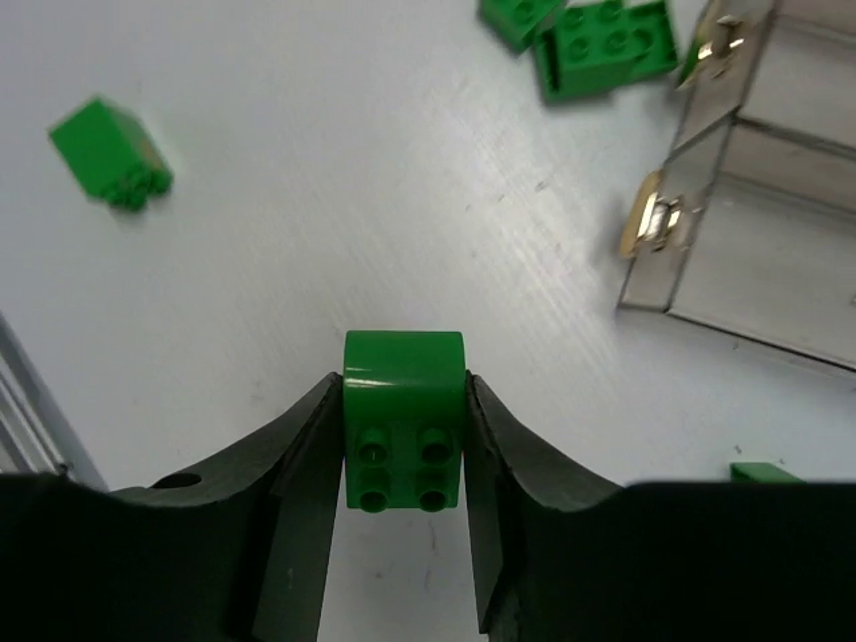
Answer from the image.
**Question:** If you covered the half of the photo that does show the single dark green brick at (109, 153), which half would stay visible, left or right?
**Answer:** right

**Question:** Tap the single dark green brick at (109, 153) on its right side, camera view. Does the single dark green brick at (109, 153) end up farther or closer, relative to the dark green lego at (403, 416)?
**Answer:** farther

